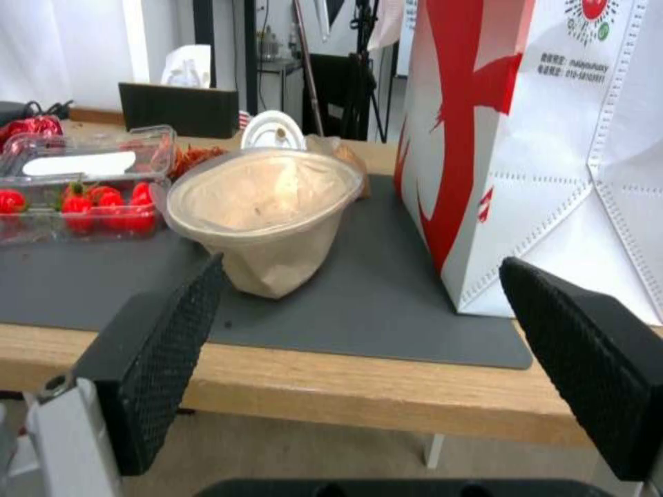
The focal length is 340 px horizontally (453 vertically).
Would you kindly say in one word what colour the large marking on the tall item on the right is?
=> Red
Camera distance of the spot at pixel (x=411, y=451)?
=> 44.3 inches
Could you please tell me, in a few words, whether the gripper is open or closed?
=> It is open.
Estimate depth: the spot at pixel (x=193, y=121).
=> 28.8 inches
Is the distance from the camera to the spot at pixel (x=393, y=235) greater than the distance to the bag at (x=545, y=152)?
=> yes
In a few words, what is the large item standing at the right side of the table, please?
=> A white and red bag
Judging from the image, how far is the bag at (x=545, y=152) from the spot at pixel (x=411, y=451)?
=> 41.6 inches
